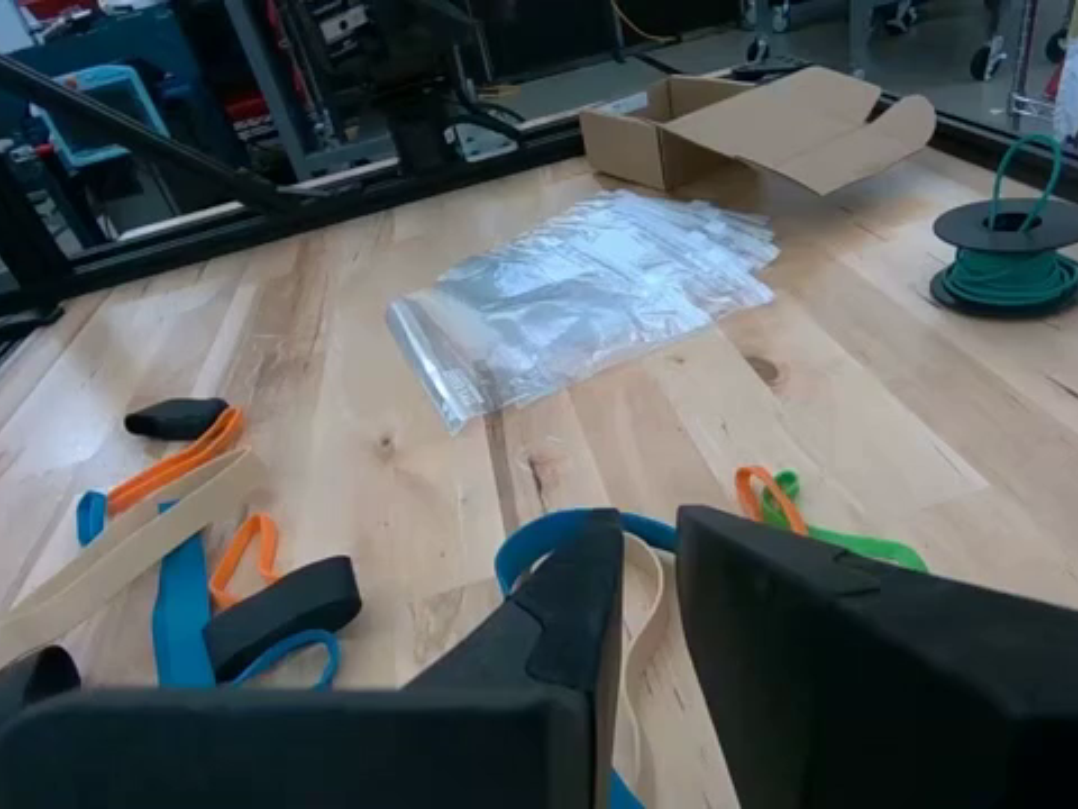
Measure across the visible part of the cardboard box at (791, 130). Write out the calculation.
Actual size ≈ 26.2 cm
Edges: (582, 130), (933, 130)
Apparent size = 933 - 582 = 351 px
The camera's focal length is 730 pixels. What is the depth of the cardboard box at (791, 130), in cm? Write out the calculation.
Depth = focal length · actual size / apparent size = 730 · 26.2 / 351 = 54.5 cm
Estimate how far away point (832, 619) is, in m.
0.062
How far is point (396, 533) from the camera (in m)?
0.305
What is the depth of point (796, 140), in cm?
49.4
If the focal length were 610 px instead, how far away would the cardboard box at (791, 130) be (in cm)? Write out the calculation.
Depth = focal length · actual size / apparent size = 610 · 26.2 / 351 = 45.5 cm
